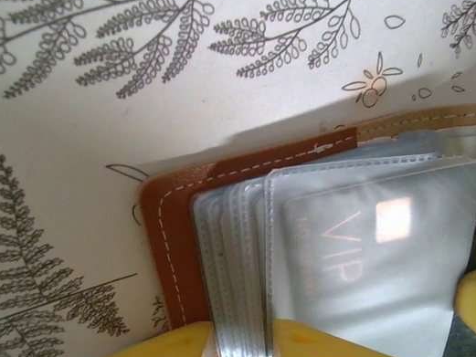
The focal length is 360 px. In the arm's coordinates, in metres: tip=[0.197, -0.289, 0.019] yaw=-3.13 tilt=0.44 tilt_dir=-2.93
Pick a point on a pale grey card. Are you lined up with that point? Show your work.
Pale grey card: at (377, 259)
Where the gripper would land: (240, 336)
Offset right in the picture ≈ 0.039 m
Offset up in the picture ≈ 0.017 m
Picture right, in the arm's axes = (cos(yaw), sin(yaw)) = (cos(-3.13), sin(-3.13)) = (-1.000, -0.012)
Picture up, in the arm's axes = (-sin(yaw), cos(yaw)) = (0.012, -1.000)
Move = offset right × picture right + offset up × picture up = 0.039 × (-1.000, -0.012) + 0.017 × (0.012, -1.000) = (-0.039, -0.017) m
Target = tip + move = (0.197, -0.289) + (-0.039, -0.017) = (0.158, -0.306) m
Length of the move = √((-0.039)² + (-0.017)²) = 0.043 m
Lined up (within 0.02 m)? 0.043 ≥ 0.02, so no
